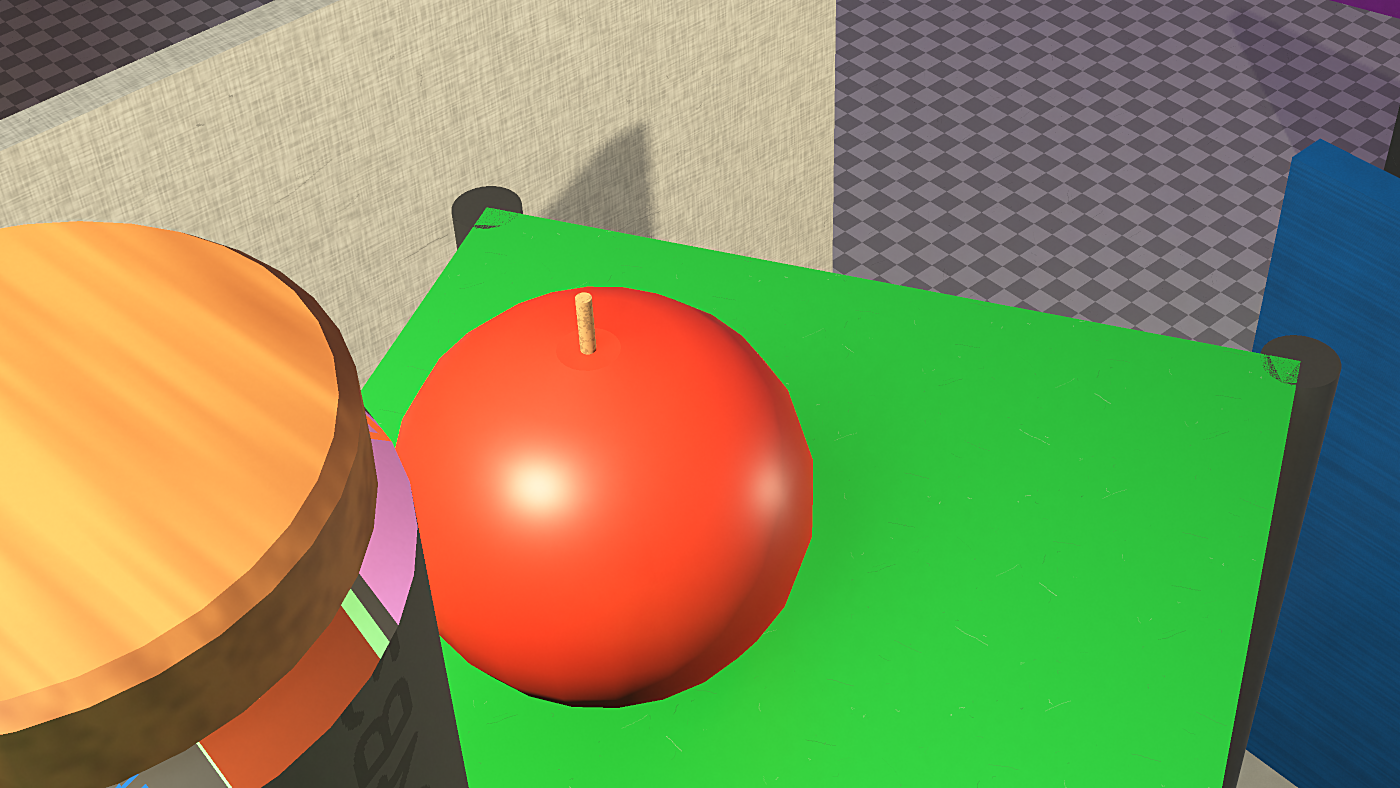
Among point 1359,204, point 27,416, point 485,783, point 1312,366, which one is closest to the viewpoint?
point 27,416

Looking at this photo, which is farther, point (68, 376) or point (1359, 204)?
point (1359, 204)

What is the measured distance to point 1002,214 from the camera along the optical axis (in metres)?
2.82

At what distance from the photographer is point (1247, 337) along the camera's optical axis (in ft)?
8.55

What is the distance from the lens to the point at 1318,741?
1.03 metres

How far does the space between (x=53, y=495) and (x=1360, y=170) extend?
0.75 metres

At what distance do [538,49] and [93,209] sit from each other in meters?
0.23

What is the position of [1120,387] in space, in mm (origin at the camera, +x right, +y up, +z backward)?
(82, 1, -382)

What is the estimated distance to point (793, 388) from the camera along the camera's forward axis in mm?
385

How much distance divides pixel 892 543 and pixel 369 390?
0.11m

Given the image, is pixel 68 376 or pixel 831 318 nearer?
pixel 68 376

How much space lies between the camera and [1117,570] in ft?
1.14

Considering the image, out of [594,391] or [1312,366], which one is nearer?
[594,391]

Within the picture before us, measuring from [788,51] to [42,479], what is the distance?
91.6 centimetres

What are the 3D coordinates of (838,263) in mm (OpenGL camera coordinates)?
(194, 183, -2751)

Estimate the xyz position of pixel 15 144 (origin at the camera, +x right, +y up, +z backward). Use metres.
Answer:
(-0.273, 0.099, -0.782)

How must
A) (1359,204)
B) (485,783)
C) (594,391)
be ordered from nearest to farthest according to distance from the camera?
(594,391) → (485,783) → (1359,204)

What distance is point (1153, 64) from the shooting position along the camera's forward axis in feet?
10.12

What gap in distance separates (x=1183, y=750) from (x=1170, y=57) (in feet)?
9.58

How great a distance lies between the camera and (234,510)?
18.4 centimetres

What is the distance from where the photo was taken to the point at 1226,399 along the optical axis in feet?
1.24

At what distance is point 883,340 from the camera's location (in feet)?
1.29
